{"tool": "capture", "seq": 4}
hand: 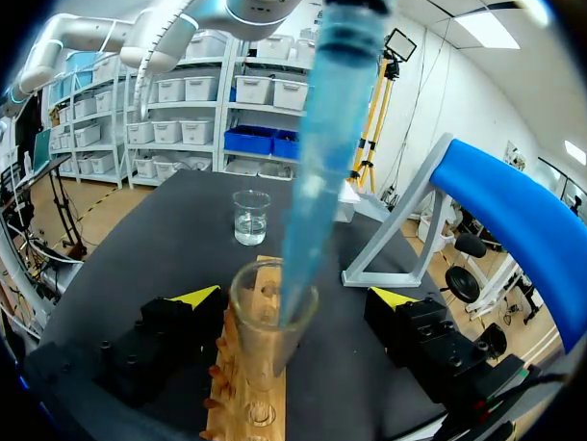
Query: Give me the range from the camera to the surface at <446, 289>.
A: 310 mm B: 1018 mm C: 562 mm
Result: B
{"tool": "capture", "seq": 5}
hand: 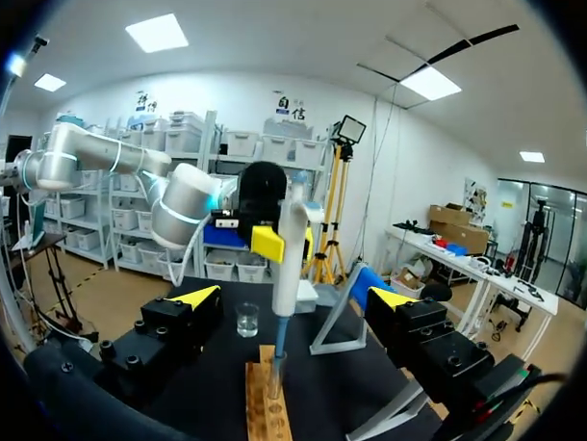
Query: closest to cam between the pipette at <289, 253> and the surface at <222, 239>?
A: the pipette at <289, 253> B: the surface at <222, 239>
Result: A
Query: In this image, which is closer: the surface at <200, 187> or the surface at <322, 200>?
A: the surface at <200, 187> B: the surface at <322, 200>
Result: A
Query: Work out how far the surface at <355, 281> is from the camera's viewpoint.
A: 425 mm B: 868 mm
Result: A
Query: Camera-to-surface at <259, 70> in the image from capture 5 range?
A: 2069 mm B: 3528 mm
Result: A
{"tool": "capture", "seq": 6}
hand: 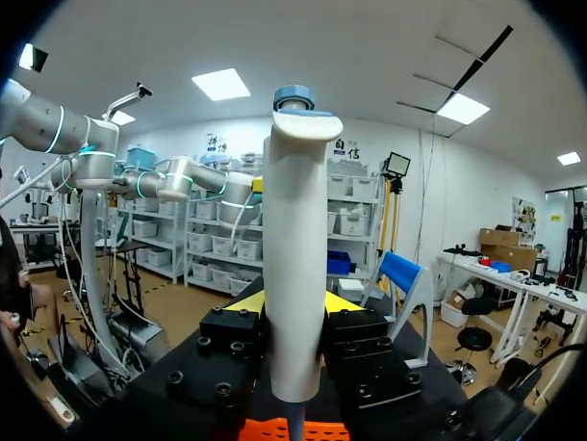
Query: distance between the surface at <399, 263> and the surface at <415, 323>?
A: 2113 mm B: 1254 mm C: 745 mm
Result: A
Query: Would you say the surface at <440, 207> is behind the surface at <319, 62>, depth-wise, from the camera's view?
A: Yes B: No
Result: A
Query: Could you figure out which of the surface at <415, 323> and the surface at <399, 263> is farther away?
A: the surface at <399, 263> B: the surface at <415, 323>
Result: B
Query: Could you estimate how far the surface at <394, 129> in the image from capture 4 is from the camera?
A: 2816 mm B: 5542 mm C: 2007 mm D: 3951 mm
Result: C
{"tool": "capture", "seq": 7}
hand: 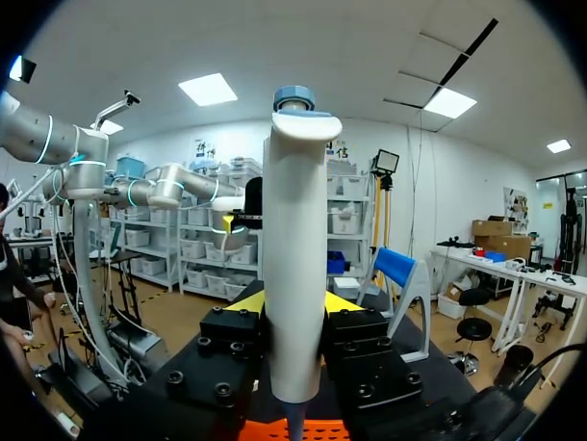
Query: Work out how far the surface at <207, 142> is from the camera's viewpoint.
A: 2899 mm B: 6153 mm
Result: A
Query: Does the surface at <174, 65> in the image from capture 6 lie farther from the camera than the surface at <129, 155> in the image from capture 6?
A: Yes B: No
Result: B
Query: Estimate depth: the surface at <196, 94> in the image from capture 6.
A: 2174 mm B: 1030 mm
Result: A
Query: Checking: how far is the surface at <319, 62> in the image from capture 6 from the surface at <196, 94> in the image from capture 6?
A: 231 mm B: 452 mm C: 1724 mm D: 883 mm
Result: C
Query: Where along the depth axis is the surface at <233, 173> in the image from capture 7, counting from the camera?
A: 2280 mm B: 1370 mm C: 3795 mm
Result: A
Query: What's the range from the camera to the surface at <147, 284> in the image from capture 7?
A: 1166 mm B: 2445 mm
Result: B
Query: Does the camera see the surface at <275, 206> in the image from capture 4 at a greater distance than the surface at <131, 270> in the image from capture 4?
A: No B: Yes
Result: B
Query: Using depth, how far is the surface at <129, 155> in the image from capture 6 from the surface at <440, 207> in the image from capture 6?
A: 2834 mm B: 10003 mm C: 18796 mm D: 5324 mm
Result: D
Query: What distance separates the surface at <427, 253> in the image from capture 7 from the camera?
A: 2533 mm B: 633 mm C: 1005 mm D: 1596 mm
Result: A
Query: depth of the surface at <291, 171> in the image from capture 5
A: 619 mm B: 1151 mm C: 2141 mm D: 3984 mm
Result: C
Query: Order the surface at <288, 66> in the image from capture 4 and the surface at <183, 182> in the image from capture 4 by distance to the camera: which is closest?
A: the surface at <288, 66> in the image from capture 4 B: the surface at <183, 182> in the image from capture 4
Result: B
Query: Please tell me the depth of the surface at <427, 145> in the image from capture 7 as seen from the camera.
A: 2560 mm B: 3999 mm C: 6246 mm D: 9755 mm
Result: A
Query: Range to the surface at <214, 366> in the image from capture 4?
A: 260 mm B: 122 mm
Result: B
